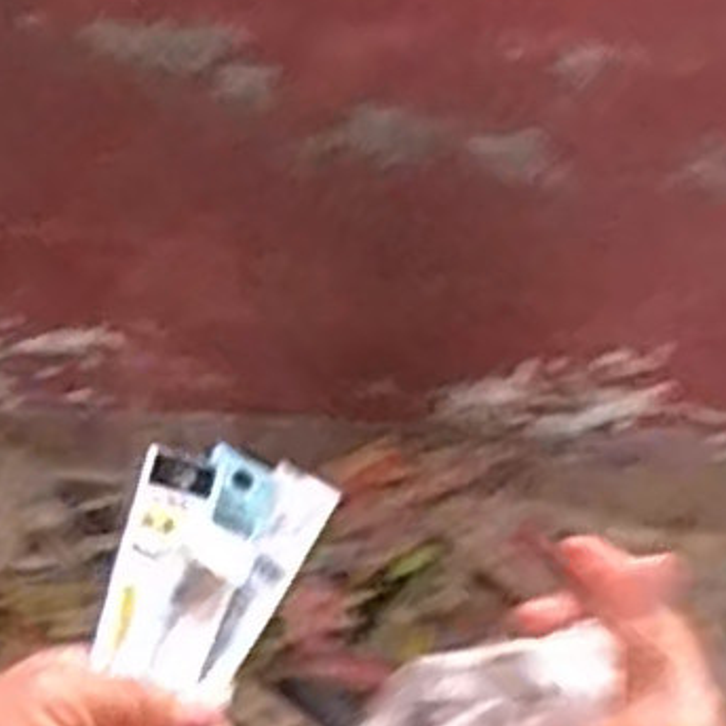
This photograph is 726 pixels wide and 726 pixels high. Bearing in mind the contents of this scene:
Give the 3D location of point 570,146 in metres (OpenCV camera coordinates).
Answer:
(0.142, -0.148, 1.023)

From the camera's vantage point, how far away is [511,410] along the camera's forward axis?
118.6 cm

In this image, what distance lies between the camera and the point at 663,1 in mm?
943

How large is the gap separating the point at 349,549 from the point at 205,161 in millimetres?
308

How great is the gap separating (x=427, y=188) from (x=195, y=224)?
172mm

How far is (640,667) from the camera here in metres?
0.429

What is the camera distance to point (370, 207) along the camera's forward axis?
3.498 ft

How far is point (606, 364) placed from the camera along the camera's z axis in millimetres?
1156

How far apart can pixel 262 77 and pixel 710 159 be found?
0.312 meters

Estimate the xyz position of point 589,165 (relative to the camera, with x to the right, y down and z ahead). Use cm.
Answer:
(15.6, -13.7, 103.4)

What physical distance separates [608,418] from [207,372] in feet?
1.068

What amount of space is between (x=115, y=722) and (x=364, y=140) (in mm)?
662

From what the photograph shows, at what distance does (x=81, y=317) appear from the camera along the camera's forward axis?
1.142m

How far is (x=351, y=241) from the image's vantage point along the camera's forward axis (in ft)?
3.569

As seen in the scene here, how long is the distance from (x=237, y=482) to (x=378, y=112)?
561mm

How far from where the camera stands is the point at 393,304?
112.7 centimetres

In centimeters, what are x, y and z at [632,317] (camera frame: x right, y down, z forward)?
(20.2, -3.4, 112.3)

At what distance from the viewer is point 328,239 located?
3.564ft
